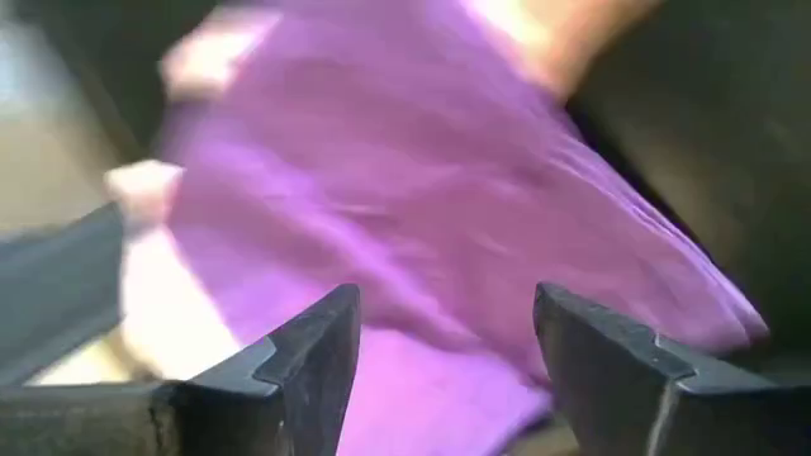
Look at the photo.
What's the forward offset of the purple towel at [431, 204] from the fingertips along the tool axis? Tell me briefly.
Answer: That'd be 3.3in.
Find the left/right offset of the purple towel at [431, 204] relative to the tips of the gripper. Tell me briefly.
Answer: 0.1in to the left, approximately.
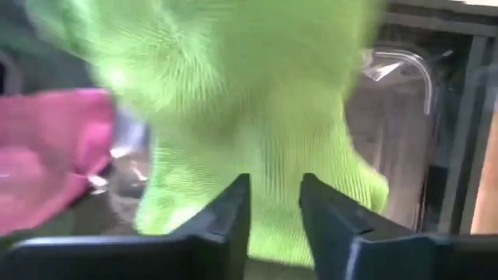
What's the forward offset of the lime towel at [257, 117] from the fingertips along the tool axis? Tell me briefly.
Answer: That'd be 1.2in.
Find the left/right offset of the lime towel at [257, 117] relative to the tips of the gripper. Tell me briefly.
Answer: 0.3in to the left, approximately.
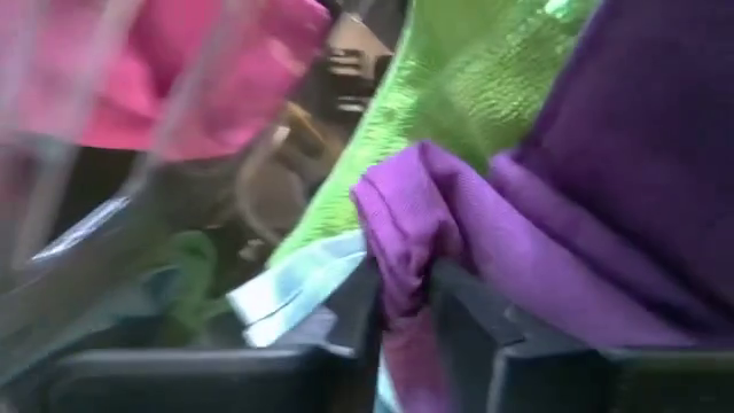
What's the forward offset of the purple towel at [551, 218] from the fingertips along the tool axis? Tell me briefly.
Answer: That'd be 0.3in.
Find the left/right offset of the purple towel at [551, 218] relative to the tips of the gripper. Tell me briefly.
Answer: 1.7in to the right, approximately.
